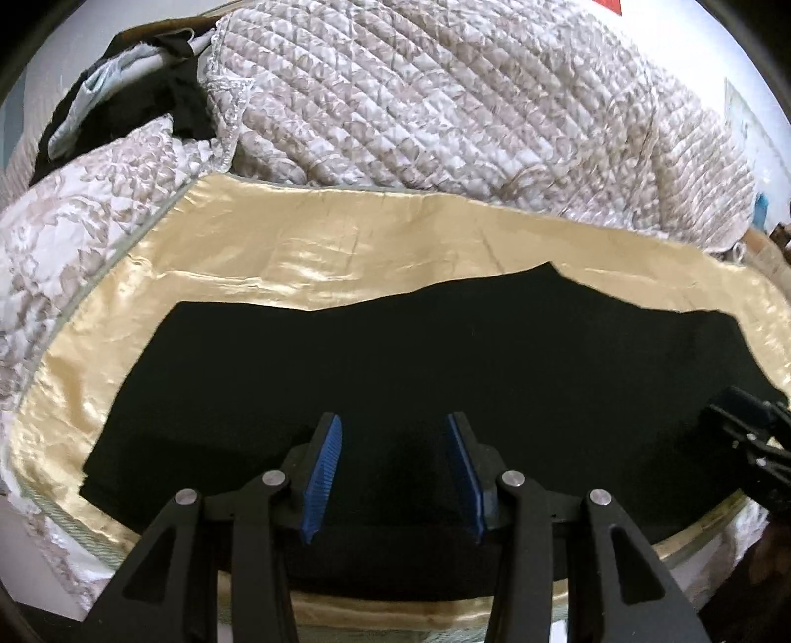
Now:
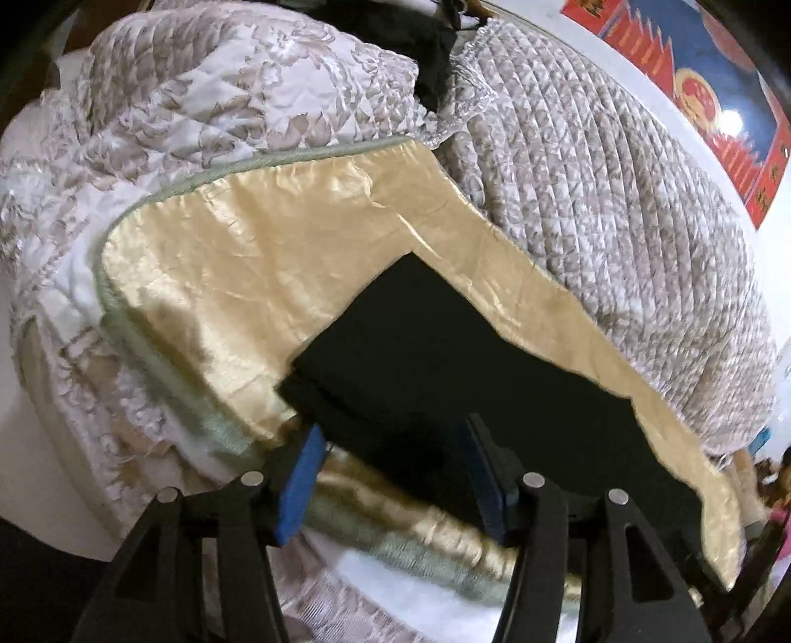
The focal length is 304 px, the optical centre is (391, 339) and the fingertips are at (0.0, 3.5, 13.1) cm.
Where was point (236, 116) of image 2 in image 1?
[32, 308]
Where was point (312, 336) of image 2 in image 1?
[97, 442]
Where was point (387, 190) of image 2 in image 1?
[171, 253]
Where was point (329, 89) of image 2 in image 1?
[74, 228]
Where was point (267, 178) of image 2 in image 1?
[68, 333]
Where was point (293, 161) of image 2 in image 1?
[78, 304]
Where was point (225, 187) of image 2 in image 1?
[43, 366]
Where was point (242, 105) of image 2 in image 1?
[29, 299]
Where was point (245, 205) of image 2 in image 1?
[56, 369]
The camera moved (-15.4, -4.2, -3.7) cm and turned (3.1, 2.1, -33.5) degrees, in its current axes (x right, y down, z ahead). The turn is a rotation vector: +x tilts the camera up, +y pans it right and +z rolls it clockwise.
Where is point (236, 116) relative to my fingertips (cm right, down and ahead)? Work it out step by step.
In image 1: (32, 308)
Lens distortion: too large to triangulate
Estimated depth ≈ 15.1 cm
Right of the camera ≈ -11.0 cm
Down from the camera ≈ -15.8 cm
From the fingertips = (right, down, depth) − fingertips = (-11.0, -15.8, 15.1) − (0.0, 3.5, 13.1) = (-11.0, -19.3, 2.0) cm
Between the fingers? no
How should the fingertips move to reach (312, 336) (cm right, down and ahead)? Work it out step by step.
In image 1: (97, 442)
Lens distortion: too large to triangulate
Estimated depth ≈ 14.0 cm
Right of the camera = (x − centre x) × depth / focal length = (312 − 391) × 14.0 / 304 = -3.6 cm
Down from the camera = (y − centre y) × depth / focal length = (336 − 339) × 14.0 / 304 = -0.1 cm
From the fingertips = (right, down, depth) − fingertips = (-3.6, -0.1, 14.0) − (0.0, 3.5, 13.1) = (-3.6, -3.6, 0.9) cm
Between the fingers? no
